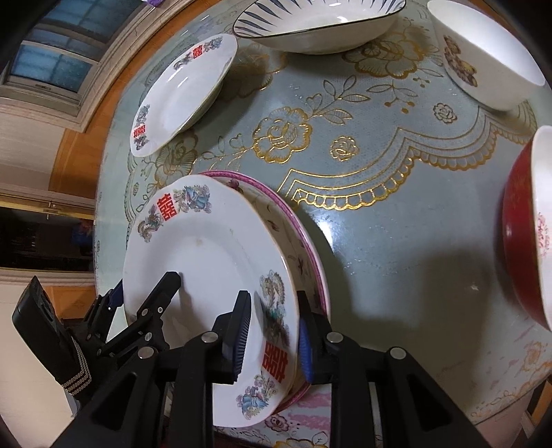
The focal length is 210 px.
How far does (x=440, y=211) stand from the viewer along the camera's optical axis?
0.375ft

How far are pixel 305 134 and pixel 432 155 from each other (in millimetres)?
107

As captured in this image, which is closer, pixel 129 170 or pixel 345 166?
pixel 345 166

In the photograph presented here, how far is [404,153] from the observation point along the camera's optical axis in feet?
0.41

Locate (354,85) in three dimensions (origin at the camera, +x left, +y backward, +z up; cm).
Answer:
(-7.5, -14.4, 14.0)

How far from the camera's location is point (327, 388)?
0.443 feet

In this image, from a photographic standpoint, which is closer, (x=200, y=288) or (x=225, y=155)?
(x=200, y=288)

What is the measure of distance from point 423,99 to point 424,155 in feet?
0.19

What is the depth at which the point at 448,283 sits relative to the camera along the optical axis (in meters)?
0.11

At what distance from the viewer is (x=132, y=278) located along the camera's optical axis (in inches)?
7.75

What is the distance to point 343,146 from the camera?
0.486 ft

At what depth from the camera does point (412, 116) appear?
0.396ft

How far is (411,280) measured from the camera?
12.1 cm

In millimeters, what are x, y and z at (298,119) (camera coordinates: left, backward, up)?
(-25, -167, 109)

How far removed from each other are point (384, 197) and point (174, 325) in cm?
22.0

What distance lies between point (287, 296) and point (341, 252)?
6.3cm

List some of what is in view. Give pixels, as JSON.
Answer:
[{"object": "pink-rimmed plate", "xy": [304, 241]}]

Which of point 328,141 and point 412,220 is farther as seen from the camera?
point 328,141
